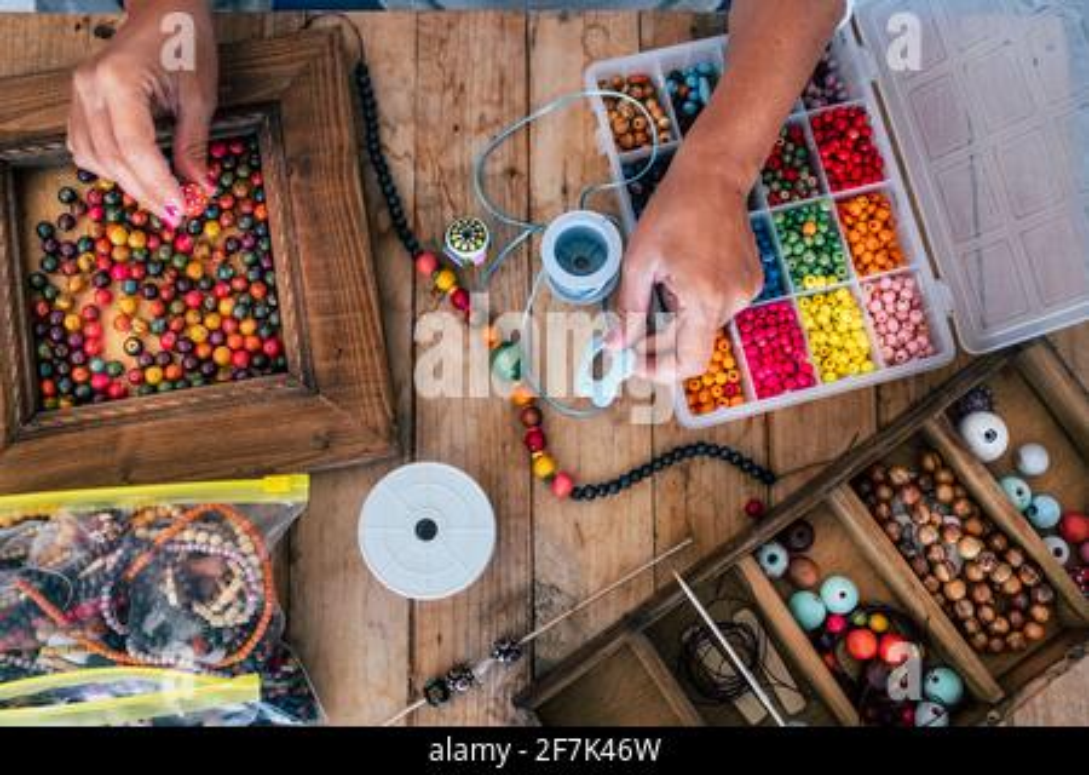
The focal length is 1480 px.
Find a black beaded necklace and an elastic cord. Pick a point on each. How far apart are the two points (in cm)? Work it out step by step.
Black beaded necklace: at (463, 303), depth ≈ 96.5 cm
Elastic cord: at (543, 226), depth ≈ 98.1 cm
Offset across the image ≈ 7.4 cm
Depth offset = 98.1 - 96.5 = 1.6 cm
Straight-line distance = √(offset across the image² + depth offset²) = √(7.4² + 1.6²) = 7.6 cm
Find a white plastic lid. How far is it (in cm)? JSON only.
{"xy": [427, 531], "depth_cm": 92.2}
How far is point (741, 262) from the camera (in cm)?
87.4
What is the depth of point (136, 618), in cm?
85.9
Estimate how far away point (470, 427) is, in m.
0.959
